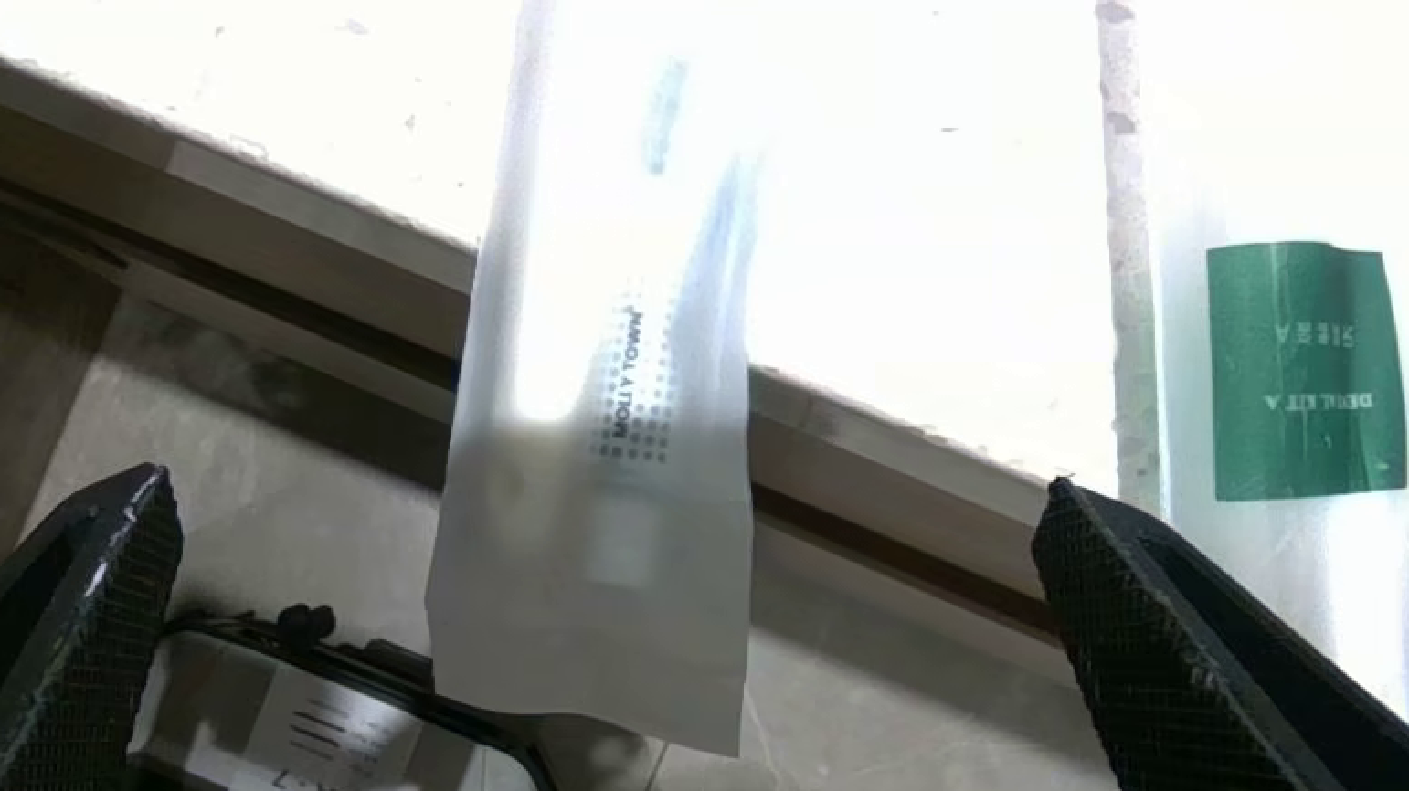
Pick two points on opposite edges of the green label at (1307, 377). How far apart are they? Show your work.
Physical size ≈ 2.8 cm
Edges: (1302, 244), (1312, 496)
Apparent size = √((1312 - 1302)² + (496 - 244)²) = 252 px
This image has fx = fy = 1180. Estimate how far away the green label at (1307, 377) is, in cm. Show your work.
Depth = focal length × physical size / apparent size = 1180 × 2.8 / 252 = 13.1 cm
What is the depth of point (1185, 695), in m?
0.09
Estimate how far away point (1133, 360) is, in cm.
14.5
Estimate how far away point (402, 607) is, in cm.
101.8
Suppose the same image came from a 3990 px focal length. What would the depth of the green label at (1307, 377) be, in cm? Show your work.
Depth = focal length × physical size / apparent size = 3990 × 2.8 / 252 = 44.3 cm
